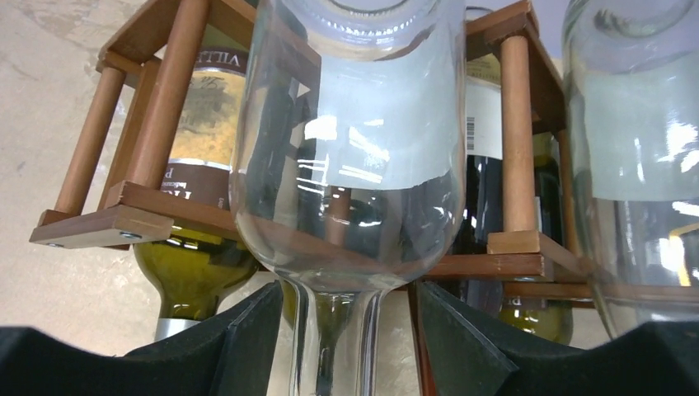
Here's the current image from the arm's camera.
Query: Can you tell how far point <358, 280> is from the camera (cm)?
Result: approx. 12.6 centimetres
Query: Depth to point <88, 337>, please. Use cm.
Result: approx. 32.3 centimetres
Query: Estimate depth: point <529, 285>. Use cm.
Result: approx. 22.7 centimetres
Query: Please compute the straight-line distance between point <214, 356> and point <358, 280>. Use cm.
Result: approx. 6.2 centimetres
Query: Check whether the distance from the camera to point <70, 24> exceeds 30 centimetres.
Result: yes
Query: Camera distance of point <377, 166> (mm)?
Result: approx. 124 millimetres
